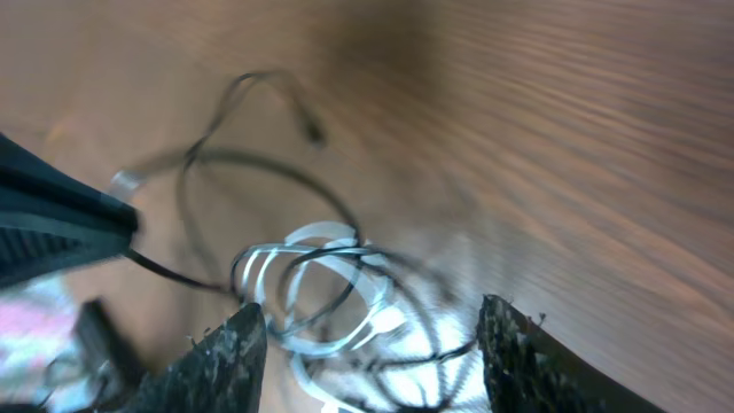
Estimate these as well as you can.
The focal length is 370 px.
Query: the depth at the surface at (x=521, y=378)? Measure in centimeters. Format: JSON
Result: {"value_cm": 6.3}
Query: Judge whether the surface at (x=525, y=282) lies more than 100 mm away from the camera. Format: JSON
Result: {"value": true}
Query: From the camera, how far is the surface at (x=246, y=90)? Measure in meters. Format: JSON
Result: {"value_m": 0.422}
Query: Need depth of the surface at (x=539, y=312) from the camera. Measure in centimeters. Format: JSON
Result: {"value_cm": 23.6}
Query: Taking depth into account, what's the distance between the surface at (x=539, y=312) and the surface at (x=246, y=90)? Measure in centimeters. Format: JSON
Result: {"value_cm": 36.6}
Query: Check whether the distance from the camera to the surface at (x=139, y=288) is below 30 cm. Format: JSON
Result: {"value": false}
